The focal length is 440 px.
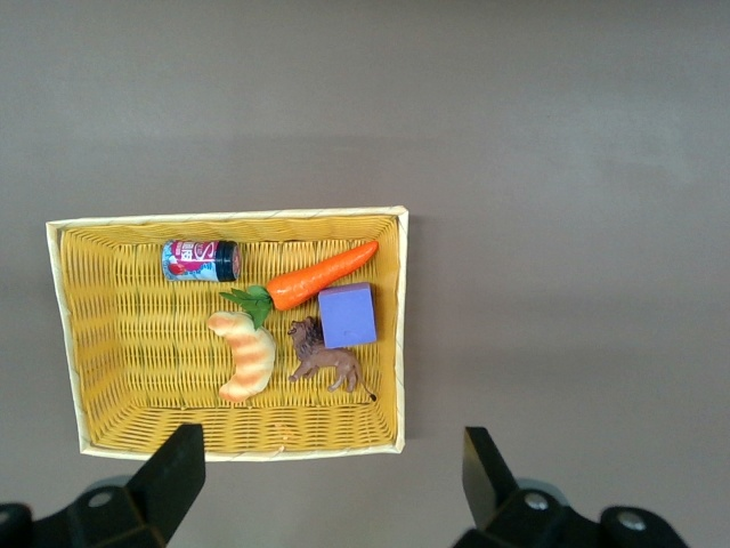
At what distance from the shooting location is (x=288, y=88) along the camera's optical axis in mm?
514

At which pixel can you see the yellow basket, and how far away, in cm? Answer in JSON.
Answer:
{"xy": [69, 344], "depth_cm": 50.0}

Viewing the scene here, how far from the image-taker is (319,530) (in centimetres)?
61.1

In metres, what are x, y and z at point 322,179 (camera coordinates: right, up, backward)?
(-0.055, 0.116, -0.533)

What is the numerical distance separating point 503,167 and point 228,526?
60.3cm

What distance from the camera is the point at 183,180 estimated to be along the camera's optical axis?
20.81 inches

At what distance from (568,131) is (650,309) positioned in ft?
0.838

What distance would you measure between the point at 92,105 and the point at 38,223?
158mm

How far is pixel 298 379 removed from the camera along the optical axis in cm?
56.6

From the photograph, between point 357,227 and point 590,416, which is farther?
point 590,416

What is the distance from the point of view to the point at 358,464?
59.6 centimetres

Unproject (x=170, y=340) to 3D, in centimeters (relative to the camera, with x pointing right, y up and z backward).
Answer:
(-25.1, -8.3, -55.9)

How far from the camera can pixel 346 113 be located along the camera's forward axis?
52.1 centimetres

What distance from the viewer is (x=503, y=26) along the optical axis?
1.671ft

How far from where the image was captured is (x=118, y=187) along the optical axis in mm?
528

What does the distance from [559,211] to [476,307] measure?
6.19 inches

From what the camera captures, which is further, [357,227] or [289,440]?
[289,440]
